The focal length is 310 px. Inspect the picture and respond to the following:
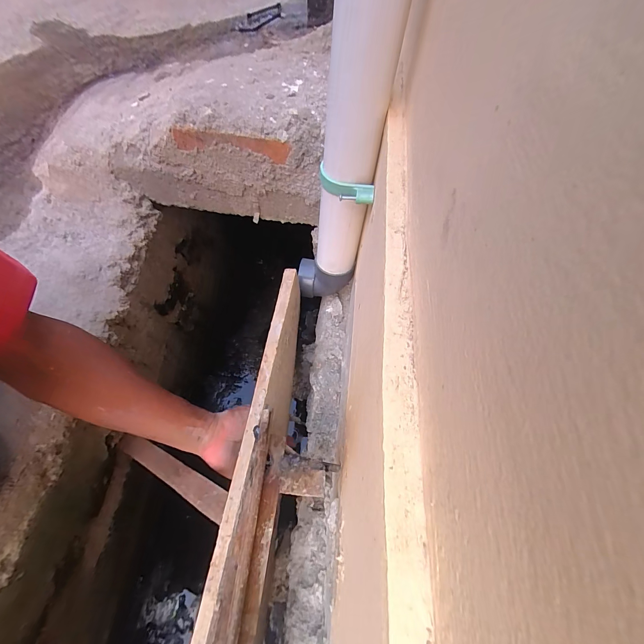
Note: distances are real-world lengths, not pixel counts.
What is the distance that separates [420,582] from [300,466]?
0.210 m

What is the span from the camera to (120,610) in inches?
21.46

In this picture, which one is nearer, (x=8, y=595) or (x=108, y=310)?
(x=8, y=595)

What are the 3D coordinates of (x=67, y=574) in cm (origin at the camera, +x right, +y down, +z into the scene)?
(-34.4, 34.2, 42.4)

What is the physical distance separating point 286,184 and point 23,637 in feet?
2.140

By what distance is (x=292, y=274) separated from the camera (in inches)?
18.08

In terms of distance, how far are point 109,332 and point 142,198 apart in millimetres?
234

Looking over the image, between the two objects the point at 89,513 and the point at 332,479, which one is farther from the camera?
the point at 89,513

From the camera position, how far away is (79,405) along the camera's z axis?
0.350m

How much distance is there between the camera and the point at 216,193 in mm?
510

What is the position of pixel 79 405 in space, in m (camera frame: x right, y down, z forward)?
(-0.272, 0.093, 0.351)

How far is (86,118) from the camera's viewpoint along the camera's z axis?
0.517 m

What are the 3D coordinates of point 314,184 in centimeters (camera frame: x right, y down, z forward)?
(-1.1, -20.6, 47.1)

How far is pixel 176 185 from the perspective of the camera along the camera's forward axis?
20.04 inches

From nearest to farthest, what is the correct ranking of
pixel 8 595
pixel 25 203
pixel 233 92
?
pixel 8 595, pixel 233 92, pixel 25 203

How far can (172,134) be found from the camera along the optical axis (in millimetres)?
445

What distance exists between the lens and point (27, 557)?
0.356 meters

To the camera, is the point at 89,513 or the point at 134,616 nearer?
the point at 89,513

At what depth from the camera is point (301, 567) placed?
357mm

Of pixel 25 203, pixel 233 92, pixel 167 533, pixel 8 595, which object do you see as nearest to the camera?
pixel 8 595

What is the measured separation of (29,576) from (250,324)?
599 millimetres

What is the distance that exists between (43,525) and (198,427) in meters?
0.203

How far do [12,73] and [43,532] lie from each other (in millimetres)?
873
